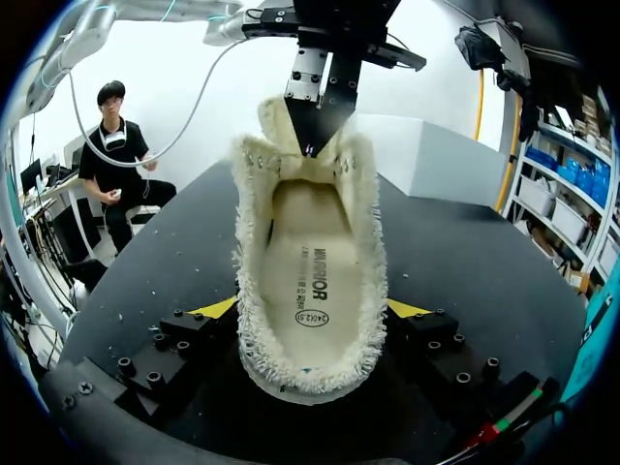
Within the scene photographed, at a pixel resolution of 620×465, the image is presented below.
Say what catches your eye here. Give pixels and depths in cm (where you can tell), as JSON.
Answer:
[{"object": "shoe tongue", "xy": [273, 120]}, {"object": "insole", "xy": [308, 281], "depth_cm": 12.3}]

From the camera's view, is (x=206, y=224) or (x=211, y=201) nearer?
(x=206, y=224)

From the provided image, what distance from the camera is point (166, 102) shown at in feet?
3.571

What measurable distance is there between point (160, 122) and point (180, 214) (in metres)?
1.667

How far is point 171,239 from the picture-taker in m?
0.184

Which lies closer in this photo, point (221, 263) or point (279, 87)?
point (221, 263)

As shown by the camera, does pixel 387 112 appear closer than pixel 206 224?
No

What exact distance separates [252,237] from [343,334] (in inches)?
2.61

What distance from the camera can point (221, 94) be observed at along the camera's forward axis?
1.138m

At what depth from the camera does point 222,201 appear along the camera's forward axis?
0.270 metres

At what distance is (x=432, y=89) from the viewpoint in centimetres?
115.2

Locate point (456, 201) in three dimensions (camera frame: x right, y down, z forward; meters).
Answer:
(0.311, -0.063, 0.354)

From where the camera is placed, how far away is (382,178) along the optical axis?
0.421 m

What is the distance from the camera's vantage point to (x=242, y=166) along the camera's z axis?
10.9cm

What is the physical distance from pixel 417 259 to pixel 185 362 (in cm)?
20.2

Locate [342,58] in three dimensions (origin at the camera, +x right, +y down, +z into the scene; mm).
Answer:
(21, -118, 102)

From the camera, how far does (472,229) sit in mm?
252

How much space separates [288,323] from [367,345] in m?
0.043
